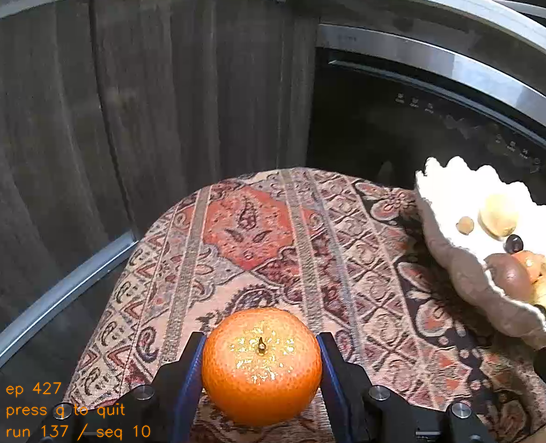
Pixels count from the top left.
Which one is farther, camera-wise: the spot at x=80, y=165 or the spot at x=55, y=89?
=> the spot at x=80, y=165
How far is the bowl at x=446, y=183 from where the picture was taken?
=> 31.3 cm
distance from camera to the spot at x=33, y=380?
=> 24.3 cm
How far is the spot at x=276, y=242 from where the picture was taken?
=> 27.4 cm
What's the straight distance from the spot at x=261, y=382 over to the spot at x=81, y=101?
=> 30.5 cm
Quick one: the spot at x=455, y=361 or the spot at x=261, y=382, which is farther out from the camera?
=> the spot at x=455, y=361
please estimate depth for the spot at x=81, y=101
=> 22.9 cm
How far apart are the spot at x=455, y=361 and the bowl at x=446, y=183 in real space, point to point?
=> 22.2 cm
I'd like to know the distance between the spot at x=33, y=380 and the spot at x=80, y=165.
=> 30.3 cm
